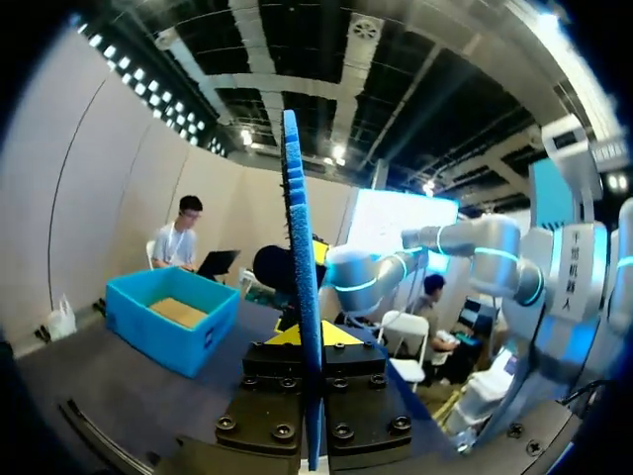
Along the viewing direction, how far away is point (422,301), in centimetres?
174.9 centimetres
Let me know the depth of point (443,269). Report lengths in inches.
60.6 inches
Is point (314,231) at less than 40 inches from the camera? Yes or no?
No
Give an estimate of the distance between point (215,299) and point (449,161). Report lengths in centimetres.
596.1 centimetres
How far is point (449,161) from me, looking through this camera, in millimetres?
4450 millimetres
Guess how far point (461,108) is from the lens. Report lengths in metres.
2.706 metres
